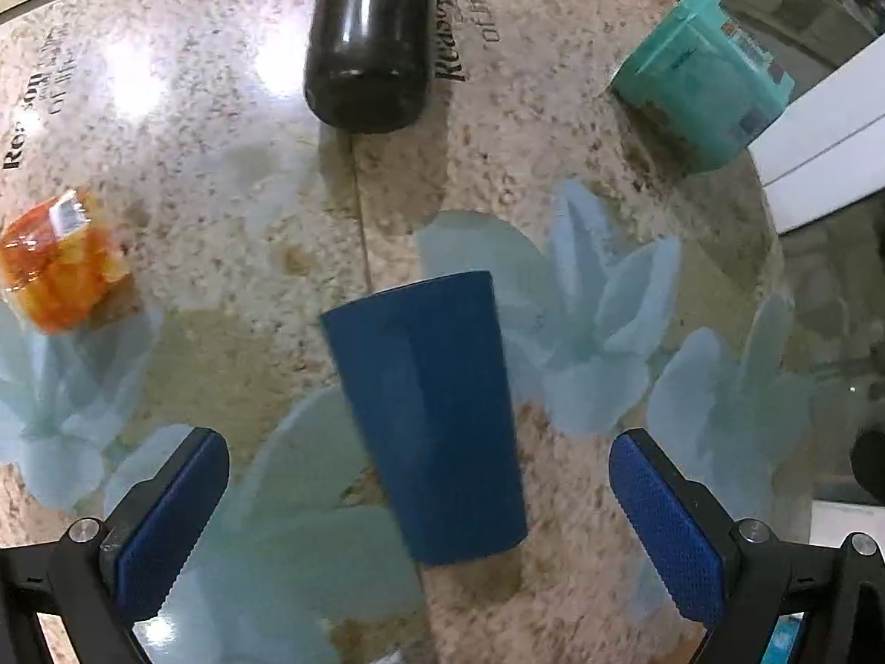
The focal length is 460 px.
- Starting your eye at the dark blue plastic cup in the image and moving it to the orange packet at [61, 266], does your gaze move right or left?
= left
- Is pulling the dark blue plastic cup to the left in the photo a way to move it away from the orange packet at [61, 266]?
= no
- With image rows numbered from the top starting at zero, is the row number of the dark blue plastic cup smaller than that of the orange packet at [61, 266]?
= no
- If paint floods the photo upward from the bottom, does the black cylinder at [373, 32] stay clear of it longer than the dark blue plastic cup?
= yes
